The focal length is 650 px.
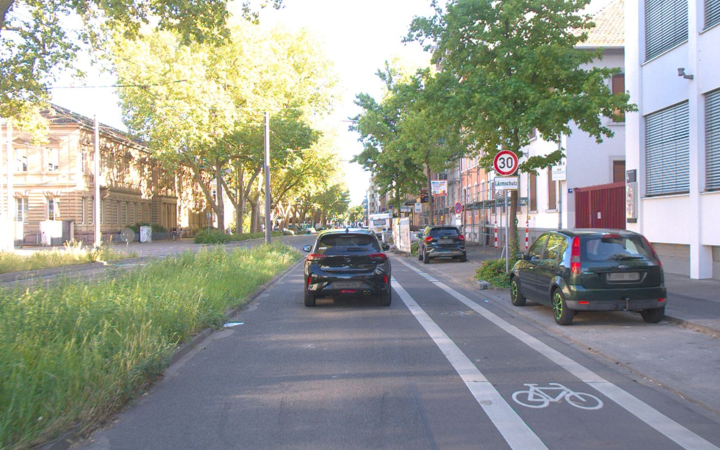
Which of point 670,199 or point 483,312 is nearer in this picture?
point 483,312

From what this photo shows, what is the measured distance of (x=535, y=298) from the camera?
40.2 feet

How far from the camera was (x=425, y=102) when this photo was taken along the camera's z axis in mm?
15564

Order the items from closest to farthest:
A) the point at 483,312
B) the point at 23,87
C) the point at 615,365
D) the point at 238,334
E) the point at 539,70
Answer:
the point at 615,365 < the point at 238,334 < the point at 483,312 < the point at 539,70 < the point at 23,87

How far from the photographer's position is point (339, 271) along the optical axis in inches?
465

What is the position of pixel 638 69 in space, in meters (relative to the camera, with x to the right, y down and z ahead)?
(8.20, -4.37, 19.19)

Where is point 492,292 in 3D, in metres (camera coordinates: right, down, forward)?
(3.09, 1.50, 15.18)

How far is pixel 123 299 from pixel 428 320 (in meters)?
4.99

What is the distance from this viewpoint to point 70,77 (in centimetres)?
2651

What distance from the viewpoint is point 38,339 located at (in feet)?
18.5

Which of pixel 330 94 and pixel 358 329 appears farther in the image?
pixel 330 94

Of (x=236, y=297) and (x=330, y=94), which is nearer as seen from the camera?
(x=236, y=297)

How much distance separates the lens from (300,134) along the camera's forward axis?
64.7 m

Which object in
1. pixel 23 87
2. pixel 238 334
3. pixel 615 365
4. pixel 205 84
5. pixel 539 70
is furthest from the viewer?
pixel 205 84

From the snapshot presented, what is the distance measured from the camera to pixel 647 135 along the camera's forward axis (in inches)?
750

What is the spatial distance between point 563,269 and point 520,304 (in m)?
2.63

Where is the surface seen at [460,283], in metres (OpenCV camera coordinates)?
(2.79, 1.54, 18.06)

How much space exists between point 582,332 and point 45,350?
7.06m

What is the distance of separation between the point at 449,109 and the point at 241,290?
21.7 ft

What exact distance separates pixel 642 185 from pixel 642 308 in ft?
33.4

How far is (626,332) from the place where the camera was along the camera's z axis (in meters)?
9.41

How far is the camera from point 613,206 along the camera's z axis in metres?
22.0

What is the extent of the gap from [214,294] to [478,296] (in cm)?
620
